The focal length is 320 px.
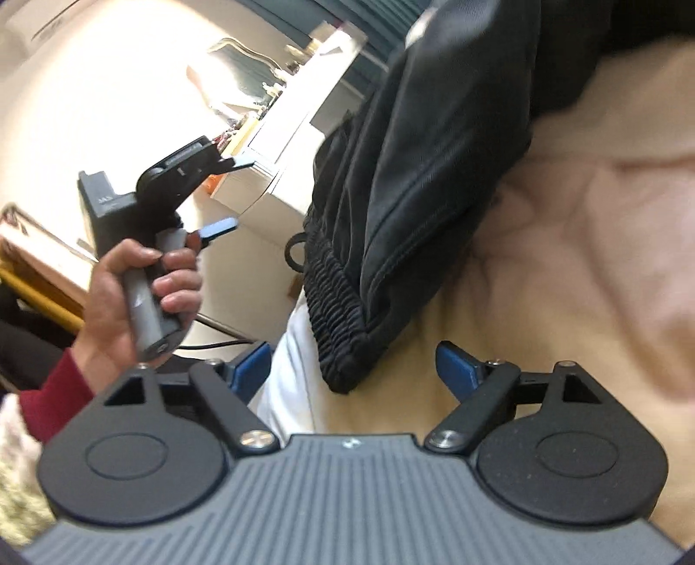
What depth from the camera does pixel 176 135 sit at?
4.000ft

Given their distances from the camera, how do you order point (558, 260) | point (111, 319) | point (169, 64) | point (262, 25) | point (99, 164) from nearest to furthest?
1. point (558, 260)
2. point (111, 319)
3. point (99, 164)
4. point (169, 64)
5. point (262, 25)

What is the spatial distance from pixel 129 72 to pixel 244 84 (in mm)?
646

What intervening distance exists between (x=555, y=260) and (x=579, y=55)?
0.480 ft

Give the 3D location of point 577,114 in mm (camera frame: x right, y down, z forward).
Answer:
(154, -108, 165)

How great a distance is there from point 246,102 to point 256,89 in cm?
14.2

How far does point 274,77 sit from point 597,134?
5.541ft

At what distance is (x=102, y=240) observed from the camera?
21.8cm

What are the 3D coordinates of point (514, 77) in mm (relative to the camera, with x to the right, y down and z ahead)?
(81, -99, 128)

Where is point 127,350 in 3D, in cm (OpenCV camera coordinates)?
(-18.6, 6.5, 21.3)

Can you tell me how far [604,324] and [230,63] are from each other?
1.869 metres

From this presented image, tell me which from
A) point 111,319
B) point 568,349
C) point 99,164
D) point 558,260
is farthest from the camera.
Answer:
point 99,164

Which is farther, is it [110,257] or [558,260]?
[110,257]

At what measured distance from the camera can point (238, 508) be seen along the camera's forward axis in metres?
0.038

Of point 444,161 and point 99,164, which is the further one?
point 99,164

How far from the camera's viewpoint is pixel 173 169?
233 millimetres

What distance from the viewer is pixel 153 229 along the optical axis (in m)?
0.253

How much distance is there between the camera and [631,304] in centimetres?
10.7

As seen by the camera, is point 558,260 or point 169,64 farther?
point 169,64

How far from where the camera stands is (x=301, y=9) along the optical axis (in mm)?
1384

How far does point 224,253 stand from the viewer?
1.318 meters

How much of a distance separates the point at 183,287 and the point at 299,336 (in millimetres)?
134

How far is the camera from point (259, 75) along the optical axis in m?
1.458
